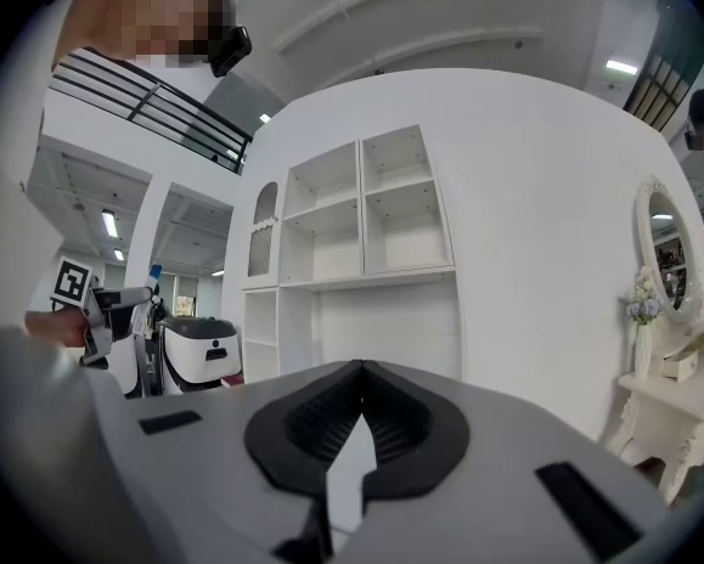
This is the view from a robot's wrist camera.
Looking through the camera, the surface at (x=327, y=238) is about 98.6 centimetres away.
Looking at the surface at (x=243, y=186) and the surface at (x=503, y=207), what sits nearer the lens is the surface at (x=503, y=207).
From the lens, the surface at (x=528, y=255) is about 53.7 centimetres away.
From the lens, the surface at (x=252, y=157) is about 184.7 centimetres away.
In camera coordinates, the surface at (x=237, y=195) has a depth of 184.4 centimetres.
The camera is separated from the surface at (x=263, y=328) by 96.3 centimetres.
